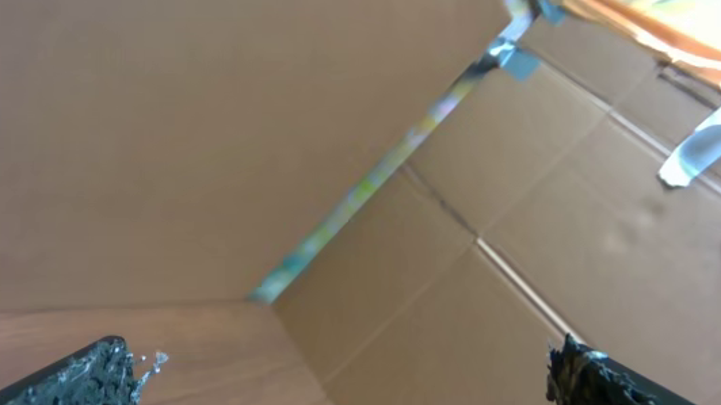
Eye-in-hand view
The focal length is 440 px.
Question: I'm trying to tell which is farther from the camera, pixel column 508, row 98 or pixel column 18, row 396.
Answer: Pixel column 508, row 98

